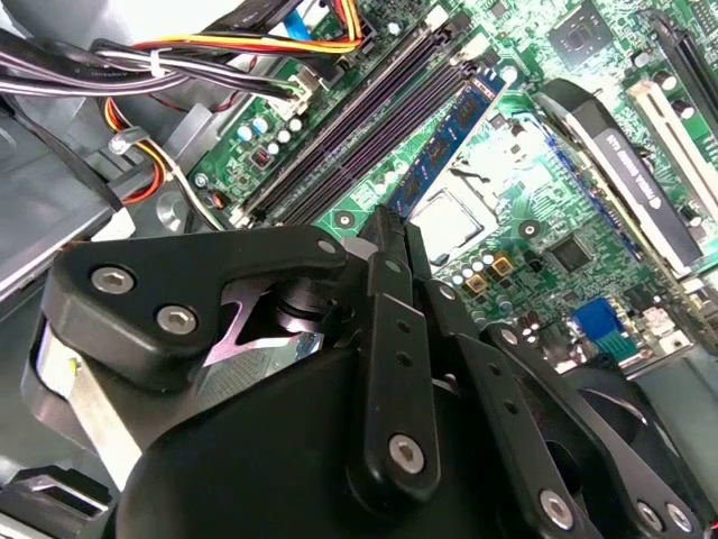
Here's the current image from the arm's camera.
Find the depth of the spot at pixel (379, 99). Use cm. 21.8 centimetres
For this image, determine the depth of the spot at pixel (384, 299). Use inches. 4.0 inches
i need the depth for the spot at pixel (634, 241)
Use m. 0.199 metres
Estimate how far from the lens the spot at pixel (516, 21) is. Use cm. 19.9 centimetres
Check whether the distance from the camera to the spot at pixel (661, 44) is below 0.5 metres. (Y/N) Y
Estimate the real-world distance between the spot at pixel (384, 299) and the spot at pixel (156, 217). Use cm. 23.0 centimetres
